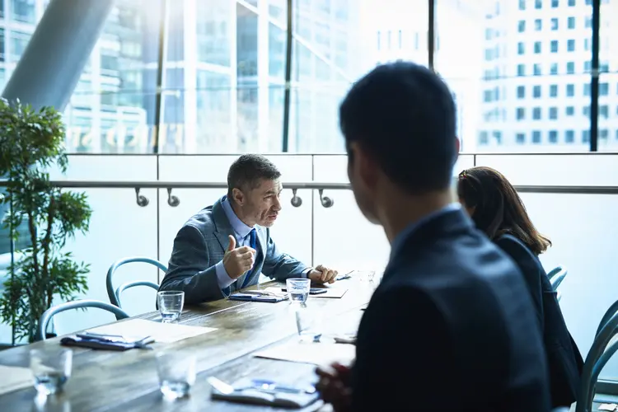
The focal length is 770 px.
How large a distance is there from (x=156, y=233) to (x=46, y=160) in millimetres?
965

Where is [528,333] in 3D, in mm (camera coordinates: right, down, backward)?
(310, 180, -1089)

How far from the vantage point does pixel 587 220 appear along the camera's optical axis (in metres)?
4.54

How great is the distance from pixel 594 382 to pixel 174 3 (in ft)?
20.2

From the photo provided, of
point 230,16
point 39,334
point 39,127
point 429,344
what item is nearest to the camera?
point 429,344

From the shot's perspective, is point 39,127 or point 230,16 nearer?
point 39,127

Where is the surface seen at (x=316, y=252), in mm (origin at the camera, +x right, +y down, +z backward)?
(45, 298, -4930)

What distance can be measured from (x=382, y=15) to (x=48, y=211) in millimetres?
3544

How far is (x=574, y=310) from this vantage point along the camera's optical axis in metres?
4.49

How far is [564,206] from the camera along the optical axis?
4562 millimetres

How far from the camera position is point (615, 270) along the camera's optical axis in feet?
14.6

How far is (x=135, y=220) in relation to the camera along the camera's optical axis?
554 cm

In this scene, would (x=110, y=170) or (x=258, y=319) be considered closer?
(x=258, y=319)

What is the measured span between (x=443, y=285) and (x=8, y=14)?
23.9 ft

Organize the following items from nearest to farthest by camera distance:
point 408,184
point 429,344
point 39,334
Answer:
point 429,344
point 408,184
point 39,334

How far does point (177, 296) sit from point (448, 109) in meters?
1.46

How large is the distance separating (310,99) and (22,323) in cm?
326

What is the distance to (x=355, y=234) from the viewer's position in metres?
5.11

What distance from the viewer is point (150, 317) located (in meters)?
2.43

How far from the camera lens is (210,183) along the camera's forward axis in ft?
15.4

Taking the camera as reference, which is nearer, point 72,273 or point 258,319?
point 258,319

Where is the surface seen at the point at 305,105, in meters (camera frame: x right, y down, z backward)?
(-0.03, -0.90, -6.90)

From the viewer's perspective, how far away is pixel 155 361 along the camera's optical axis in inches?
72.7
